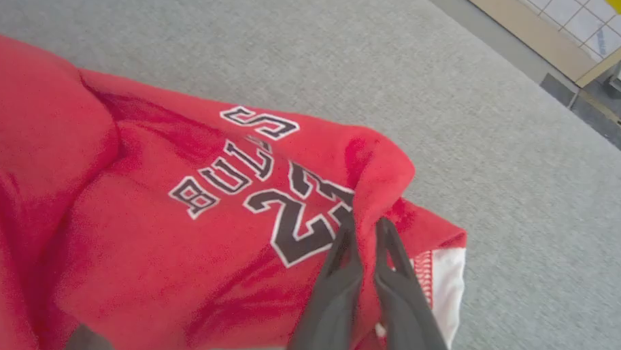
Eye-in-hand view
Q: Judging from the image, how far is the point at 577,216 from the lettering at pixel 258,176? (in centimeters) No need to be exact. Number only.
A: 18
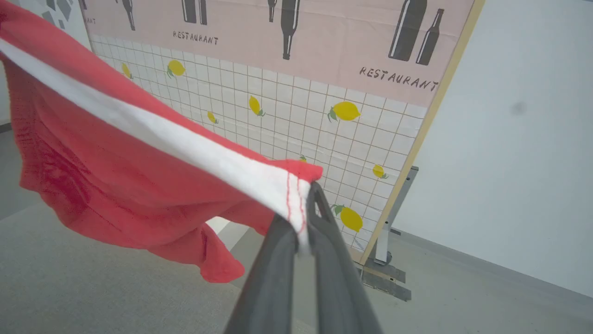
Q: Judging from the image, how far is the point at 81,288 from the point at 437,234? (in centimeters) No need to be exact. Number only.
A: 104
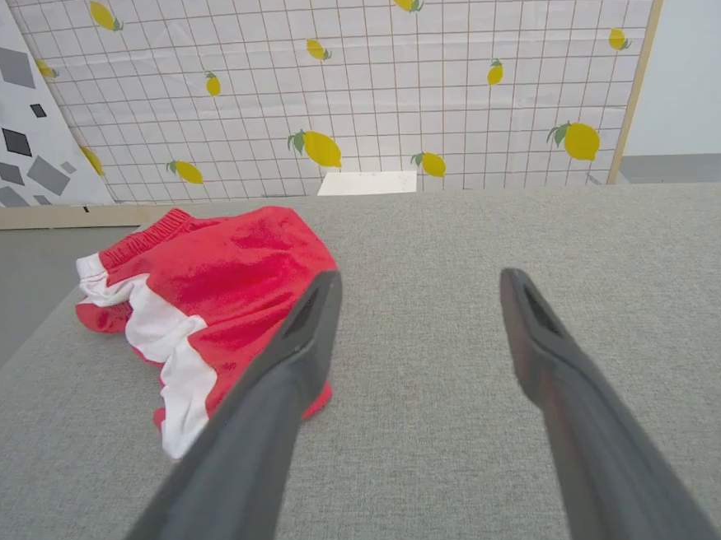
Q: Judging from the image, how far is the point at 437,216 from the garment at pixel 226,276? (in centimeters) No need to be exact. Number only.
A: 21
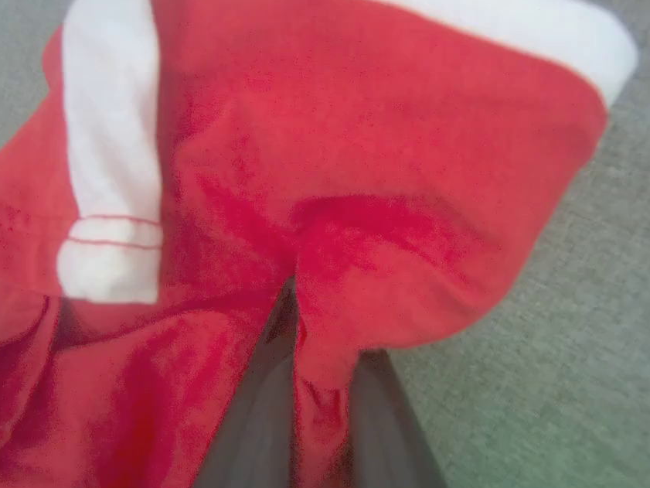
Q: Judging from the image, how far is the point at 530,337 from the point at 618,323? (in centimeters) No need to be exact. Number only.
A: 2
